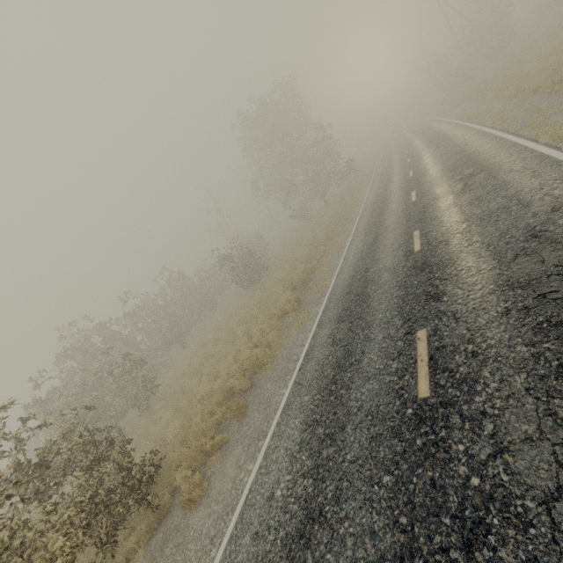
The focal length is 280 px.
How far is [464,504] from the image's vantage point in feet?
9.27

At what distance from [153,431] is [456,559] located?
12.3 meters

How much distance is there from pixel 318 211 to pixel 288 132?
11.7 metres

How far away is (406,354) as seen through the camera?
16.6ft

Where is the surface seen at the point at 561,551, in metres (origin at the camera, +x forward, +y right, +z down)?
(2.20, 2.19, 2.10)

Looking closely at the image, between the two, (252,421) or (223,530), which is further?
(252,421)

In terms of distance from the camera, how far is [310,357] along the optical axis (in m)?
7.71

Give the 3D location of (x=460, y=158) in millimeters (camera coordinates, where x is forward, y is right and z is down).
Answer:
(12148, 7726, -5296)

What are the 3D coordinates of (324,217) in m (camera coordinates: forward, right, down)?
(27.19, 4.12, -6.16)

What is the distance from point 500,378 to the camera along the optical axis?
3.57 m

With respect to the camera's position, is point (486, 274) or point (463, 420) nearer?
point (463, 420)

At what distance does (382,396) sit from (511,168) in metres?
7.94

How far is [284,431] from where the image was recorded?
5.94 metres

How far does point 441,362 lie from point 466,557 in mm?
2367

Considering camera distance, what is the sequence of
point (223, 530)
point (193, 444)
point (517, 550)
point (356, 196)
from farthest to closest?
point (356, 196) → point (193, 444) → point (223, 530) → point (517, 550)

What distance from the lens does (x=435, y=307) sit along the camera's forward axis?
18.1 ft

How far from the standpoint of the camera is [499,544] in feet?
8.05

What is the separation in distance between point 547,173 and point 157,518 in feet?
41.8

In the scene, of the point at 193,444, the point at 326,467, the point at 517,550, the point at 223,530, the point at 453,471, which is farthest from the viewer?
the point at 193,444

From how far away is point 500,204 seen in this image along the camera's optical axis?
6910mm

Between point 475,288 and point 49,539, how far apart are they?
8.22m

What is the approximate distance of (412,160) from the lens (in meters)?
19.4

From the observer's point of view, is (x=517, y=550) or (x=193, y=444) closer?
(x=517, y=550)
